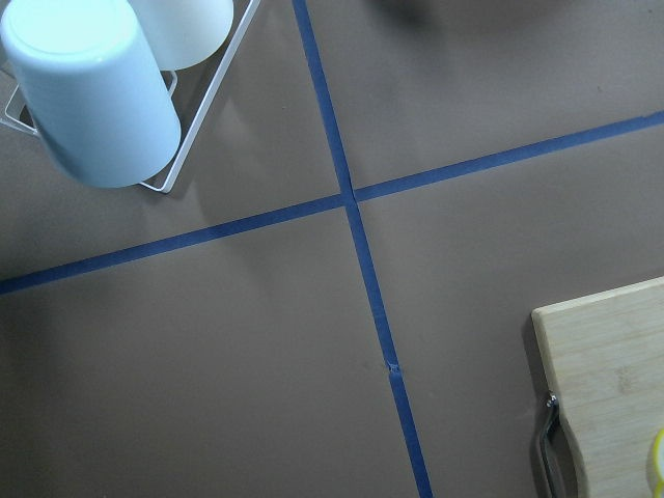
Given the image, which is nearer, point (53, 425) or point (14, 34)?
point (14, 34)

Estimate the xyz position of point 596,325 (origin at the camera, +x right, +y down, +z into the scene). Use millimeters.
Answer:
(213, 59, 390)

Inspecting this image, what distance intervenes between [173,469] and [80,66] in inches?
12.47

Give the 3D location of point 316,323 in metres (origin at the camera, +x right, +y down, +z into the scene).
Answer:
(-0.013, 0.059, 0.401)

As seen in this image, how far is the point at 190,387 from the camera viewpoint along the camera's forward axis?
40.1 cm

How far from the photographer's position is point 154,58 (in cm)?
28.0

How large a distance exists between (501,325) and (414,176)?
143 millimetres

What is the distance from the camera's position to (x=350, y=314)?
402 millimetres

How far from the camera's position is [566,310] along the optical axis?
0.391 metres

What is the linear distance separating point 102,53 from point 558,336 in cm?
37.4

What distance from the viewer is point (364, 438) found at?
401 mm

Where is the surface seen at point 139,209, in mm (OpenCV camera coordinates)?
(-161, -36, 402)

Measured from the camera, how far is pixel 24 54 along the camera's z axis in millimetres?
233

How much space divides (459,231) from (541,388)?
0.147 m

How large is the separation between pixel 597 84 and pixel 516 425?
0.295 meters

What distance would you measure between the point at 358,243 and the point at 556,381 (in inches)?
7.70

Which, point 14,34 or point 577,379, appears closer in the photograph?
point 14,34

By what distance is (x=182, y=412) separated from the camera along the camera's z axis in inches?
15.77

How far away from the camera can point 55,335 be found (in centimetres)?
40.1

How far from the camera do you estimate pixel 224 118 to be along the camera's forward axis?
0.403 metres
